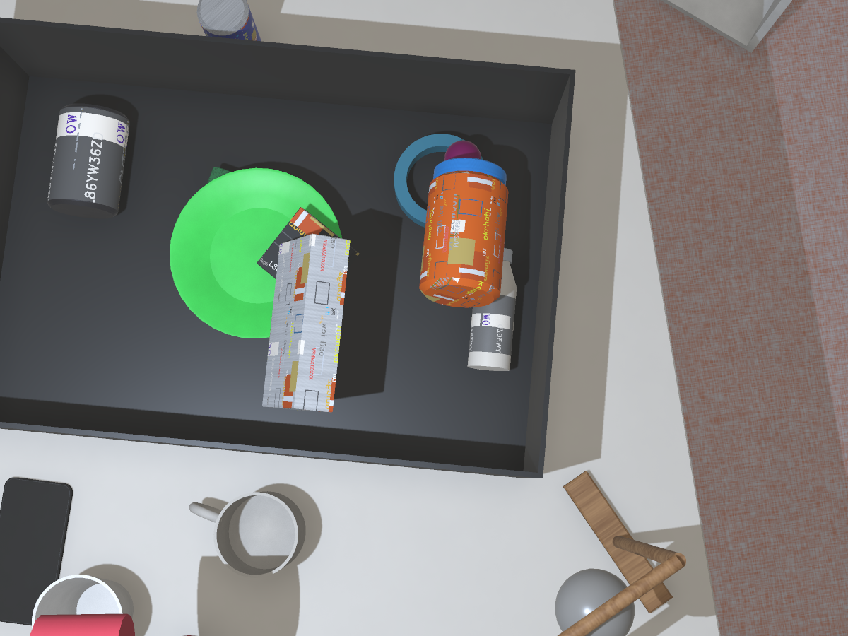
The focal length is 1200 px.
Next, the distance between the can near (88, 161) and the box near (306, 324). Give it in metres.
0.32
Say the depth of pixel (208, 408). Give it in metres.
1.30
Find the real distance, not the image one, between the phone near (30, 543) and the bottle near (495, 326). Give it in metres.
0.54
